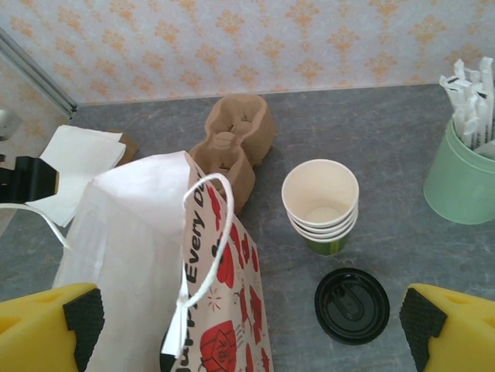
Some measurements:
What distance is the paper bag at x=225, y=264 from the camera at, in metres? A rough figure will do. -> Roughly 0.31 metres
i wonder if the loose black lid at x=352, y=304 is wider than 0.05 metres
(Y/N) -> Y
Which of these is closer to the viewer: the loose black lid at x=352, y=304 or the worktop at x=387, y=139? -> The loose black lid
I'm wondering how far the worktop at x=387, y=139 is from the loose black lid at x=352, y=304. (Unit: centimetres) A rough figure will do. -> Roughly 31 centimetres
